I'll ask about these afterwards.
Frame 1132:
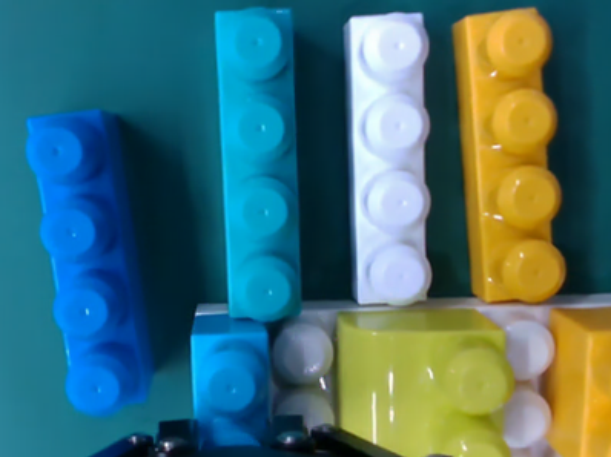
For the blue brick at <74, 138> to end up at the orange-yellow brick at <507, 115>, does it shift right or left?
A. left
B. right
B
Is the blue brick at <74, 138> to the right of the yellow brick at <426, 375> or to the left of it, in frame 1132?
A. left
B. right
A
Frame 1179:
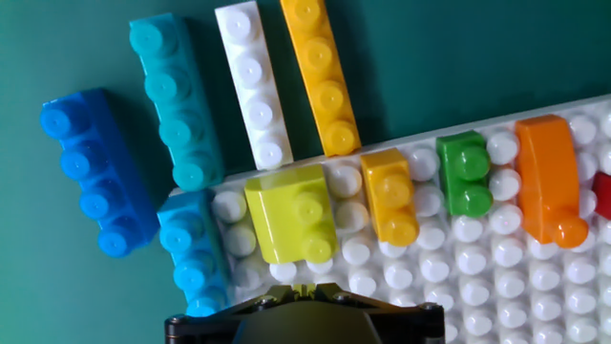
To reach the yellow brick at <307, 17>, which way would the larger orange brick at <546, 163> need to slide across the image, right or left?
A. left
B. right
A
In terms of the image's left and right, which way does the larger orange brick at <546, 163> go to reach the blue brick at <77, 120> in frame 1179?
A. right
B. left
B
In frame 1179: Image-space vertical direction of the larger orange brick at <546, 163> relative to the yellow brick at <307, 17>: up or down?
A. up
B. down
B
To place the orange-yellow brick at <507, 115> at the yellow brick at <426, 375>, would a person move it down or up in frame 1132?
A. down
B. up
A
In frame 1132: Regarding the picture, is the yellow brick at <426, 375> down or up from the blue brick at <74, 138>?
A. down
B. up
A
